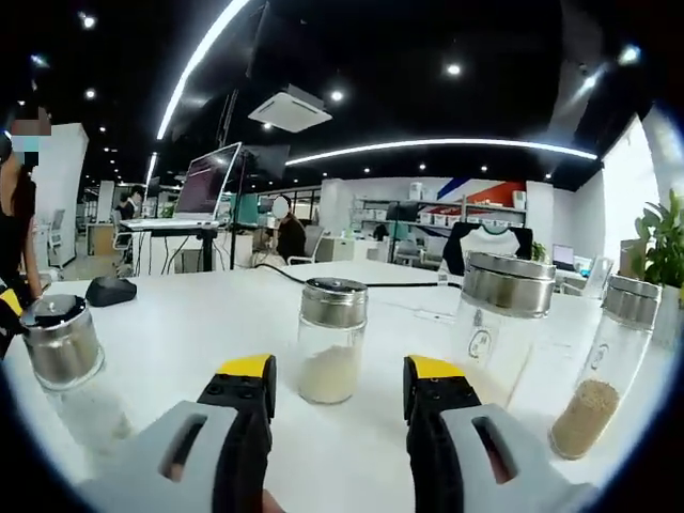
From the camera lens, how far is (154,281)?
1.110 feet

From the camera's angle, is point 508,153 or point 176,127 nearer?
point 176,127

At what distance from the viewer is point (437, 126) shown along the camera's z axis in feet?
10.705

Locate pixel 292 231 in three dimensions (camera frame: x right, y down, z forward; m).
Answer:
(-0.451, -0.236, 2.117)

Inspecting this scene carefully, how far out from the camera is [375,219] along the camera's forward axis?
5448 mm

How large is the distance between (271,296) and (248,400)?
34.1cm

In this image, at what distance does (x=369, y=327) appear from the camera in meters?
0.298

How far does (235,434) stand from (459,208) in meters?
5.204

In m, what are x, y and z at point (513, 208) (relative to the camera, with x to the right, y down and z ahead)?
(3.487, -0.946, 3.477)

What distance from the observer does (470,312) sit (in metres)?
0.096

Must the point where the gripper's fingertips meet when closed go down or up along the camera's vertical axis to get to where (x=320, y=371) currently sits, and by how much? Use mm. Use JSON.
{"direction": "down", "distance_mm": 22}

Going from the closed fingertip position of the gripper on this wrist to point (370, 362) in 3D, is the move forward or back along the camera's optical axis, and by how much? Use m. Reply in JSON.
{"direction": "forward", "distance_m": 0.079}

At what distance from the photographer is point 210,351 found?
0.598 ft

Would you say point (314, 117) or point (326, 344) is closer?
point (326, 344)

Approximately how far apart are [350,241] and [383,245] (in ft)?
3.967

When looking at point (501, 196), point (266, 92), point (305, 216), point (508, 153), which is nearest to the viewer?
point (266, 92)

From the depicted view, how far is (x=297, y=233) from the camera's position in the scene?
7.063ft

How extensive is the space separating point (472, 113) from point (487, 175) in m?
1.994

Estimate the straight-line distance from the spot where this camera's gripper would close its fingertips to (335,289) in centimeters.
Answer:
4.0

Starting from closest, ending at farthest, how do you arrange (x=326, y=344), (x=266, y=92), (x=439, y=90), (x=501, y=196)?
(x=326, y=344) < (x=439, y=90) < (x=266, y=92) < (x=501, y=196)

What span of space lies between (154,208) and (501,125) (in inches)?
248.39

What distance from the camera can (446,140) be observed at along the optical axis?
9.998 feet

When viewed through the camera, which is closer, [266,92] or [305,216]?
[266,92]

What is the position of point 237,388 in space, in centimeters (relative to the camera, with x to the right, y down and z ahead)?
(-3.8, 4.9, 6.7)

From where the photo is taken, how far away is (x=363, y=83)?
250.6 cm

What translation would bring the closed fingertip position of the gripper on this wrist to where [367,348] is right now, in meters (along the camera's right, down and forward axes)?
(0.019, 0.048, 0.108)

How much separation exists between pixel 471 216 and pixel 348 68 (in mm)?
3695
